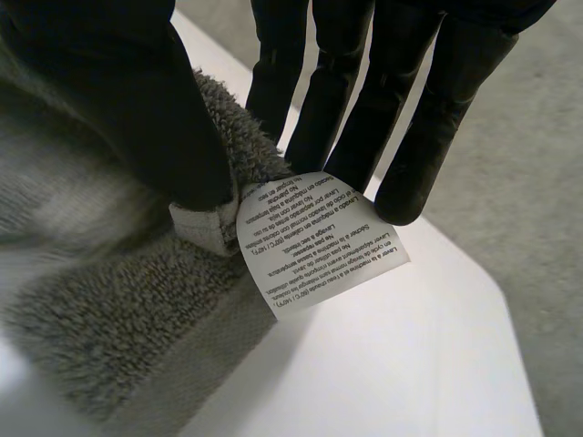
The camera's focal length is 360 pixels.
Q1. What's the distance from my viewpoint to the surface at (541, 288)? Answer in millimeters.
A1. 560 mm

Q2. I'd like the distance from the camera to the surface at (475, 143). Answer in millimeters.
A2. 529 mm

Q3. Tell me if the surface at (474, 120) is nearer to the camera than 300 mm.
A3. nope

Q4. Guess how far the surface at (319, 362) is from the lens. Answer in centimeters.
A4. 21.9 cm

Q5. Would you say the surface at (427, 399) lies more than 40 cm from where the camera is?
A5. nope

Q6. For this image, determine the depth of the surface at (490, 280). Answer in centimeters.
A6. 55.7 cm

